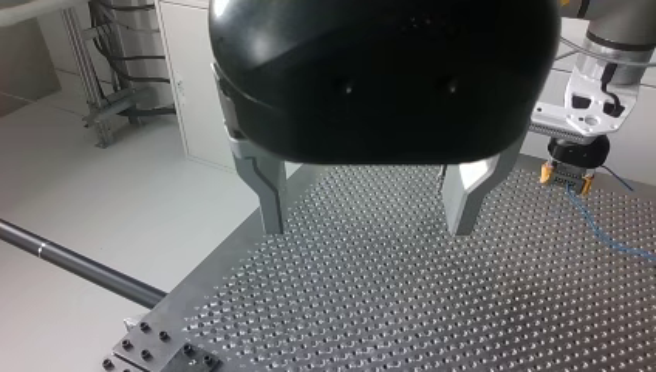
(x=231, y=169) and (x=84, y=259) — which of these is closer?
(x=84, y=259)

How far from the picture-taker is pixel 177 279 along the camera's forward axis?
5.262 feet

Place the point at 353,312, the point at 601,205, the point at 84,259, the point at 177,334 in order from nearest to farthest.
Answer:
the point at 177,334
the point at 353,312
the point at 84,259
the point at 601,205

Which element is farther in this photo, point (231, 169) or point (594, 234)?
point (231, 169)

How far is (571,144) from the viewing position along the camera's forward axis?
61.8 centimetres

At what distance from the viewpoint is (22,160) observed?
7.088ft

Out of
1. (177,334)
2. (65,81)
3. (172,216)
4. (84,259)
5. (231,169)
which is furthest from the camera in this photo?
(65,81)

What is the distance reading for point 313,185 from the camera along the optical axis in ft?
2.786

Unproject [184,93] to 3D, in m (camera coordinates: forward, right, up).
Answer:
(1.957, -0.616, 0.444)

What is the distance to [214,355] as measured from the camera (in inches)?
21.94

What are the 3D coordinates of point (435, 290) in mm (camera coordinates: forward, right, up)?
(653, 142, -124)

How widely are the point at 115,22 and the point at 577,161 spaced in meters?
2.074

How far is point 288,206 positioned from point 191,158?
1.506 metres

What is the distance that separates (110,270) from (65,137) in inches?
77.19

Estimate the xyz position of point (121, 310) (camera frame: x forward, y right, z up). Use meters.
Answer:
(1.548, -0.695, -0.360)

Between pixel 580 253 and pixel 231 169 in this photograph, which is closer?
pixel 580 253

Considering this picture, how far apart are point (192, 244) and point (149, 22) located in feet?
3.504

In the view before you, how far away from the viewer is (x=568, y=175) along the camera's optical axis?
65.8 cm

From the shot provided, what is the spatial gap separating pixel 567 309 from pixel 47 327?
1.501m

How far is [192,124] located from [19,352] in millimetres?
1064

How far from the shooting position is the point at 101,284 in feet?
2.288

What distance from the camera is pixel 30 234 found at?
75.4cm

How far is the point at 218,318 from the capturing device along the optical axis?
0.603 meters
